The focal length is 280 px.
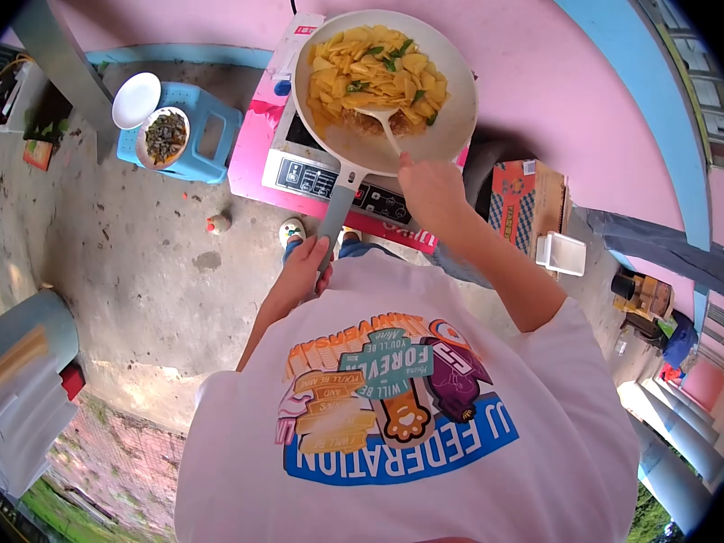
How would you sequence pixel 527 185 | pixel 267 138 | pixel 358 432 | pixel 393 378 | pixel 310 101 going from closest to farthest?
1. pixel 358 432
2. pixel 393 378
3. pixel 310 101
4. pixel 267 138
5. pixel 527 185

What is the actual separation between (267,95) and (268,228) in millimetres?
832

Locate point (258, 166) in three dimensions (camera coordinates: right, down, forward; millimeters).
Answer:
(-230, -237, 563)

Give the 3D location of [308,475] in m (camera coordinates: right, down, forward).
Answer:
(-0.037, 0.147, 0.159)

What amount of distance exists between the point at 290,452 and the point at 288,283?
0.242 m

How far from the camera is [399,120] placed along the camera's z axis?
496 mm

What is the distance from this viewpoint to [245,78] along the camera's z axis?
40.31 inches

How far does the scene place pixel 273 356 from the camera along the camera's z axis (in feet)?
0.954

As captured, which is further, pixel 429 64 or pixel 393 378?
pixel 429 64

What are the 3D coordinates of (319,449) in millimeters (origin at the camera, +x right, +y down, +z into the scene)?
(-30, 132, 175)

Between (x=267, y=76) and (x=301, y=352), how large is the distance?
0.593m

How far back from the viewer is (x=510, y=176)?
0.868m

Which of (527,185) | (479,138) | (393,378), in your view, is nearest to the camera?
(393,378)

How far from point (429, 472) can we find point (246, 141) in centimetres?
64.9

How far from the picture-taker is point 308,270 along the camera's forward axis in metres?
0.393

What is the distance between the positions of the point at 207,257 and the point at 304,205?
926 mm

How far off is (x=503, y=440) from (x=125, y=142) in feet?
3.701

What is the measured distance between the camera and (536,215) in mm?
785

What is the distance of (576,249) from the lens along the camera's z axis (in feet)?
2.453

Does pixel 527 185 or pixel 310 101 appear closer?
pixel 310 101

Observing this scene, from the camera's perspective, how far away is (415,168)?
1.011 ft

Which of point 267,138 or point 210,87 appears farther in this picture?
point 210,87

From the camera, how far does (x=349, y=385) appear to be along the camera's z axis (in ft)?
0.762
